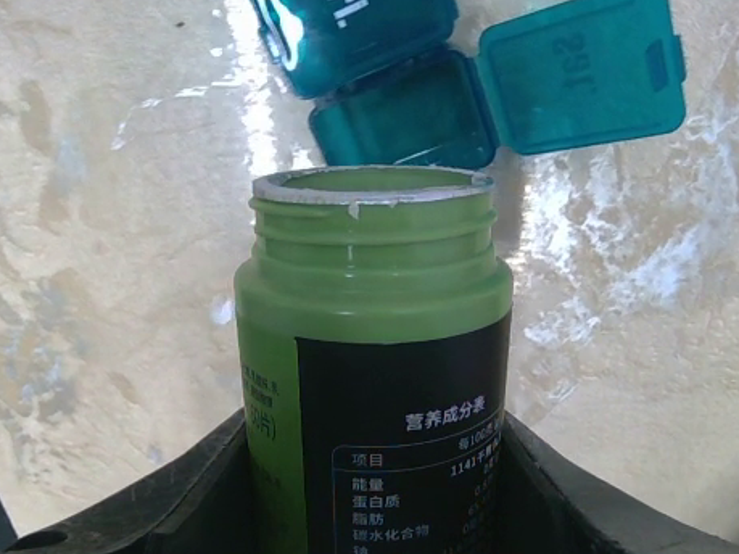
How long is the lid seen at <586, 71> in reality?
0.040m

